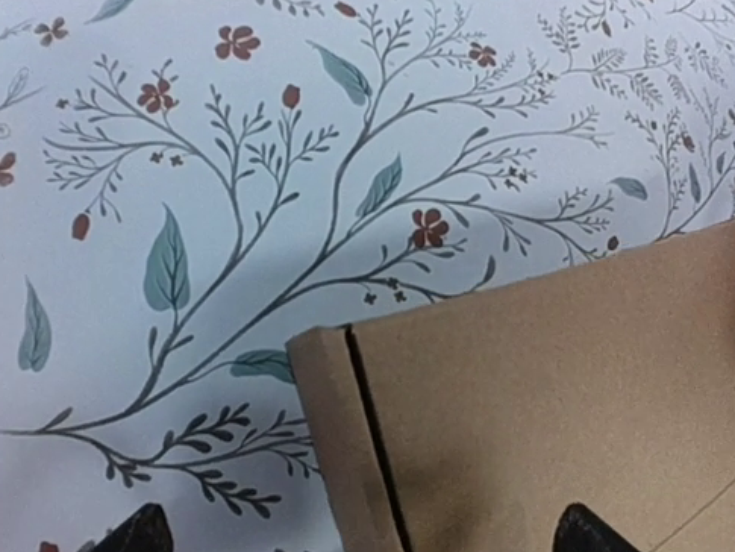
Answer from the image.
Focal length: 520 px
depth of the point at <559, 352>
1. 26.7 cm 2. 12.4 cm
2. 12.4 cm
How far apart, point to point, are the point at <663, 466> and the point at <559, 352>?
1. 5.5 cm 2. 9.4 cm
1. 5.5 cm
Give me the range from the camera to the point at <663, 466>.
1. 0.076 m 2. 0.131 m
2. 0.131 m
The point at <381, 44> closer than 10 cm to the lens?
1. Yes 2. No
2. No
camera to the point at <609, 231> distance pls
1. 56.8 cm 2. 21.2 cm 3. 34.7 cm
2. 21.2 cm
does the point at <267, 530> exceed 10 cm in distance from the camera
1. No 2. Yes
2. Yes
